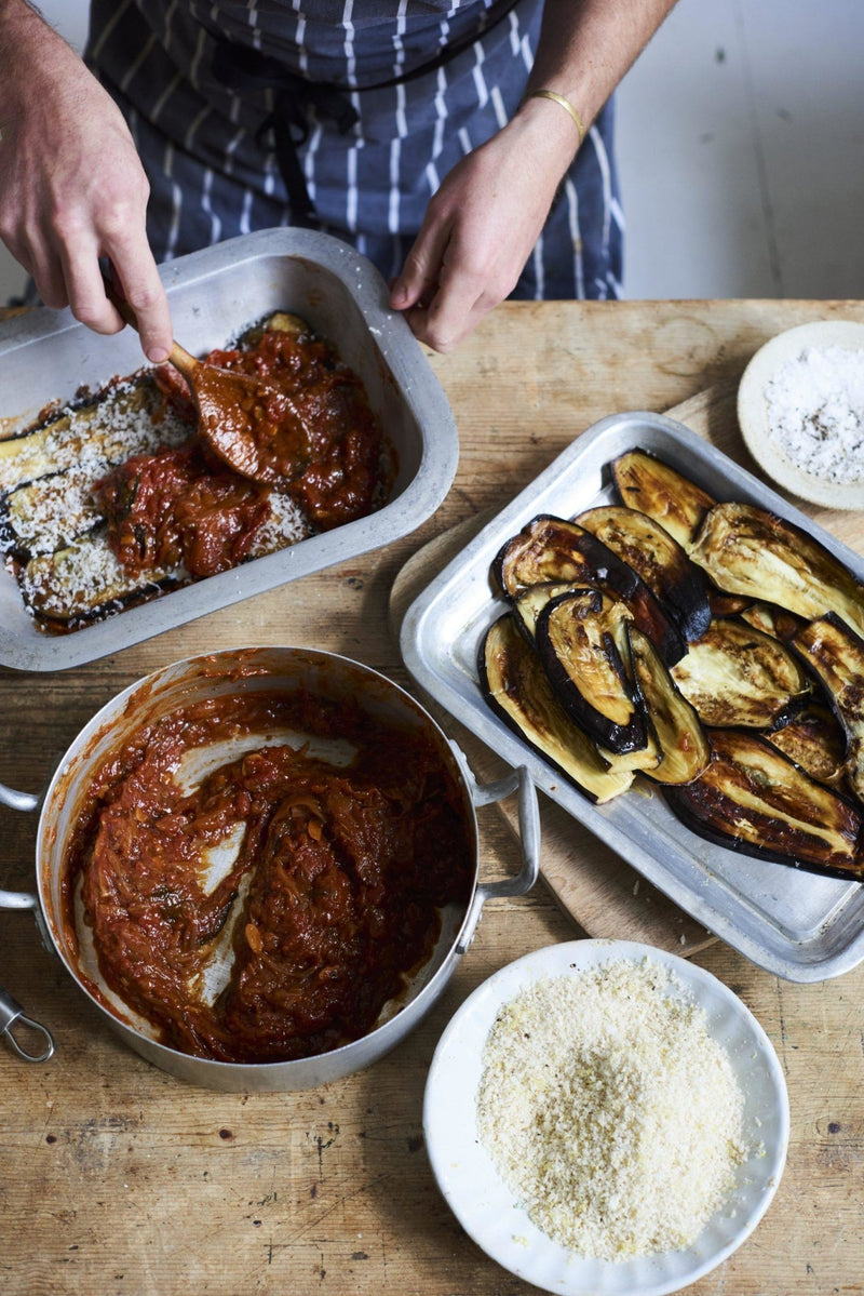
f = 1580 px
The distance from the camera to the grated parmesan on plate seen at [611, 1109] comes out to 79.2cm.
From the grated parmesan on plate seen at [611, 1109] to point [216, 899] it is 23.7cm.
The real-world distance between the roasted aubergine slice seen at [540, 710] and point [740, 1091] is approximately 22.9cm.
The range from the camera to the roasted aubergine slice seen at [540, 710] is 88.7cm.
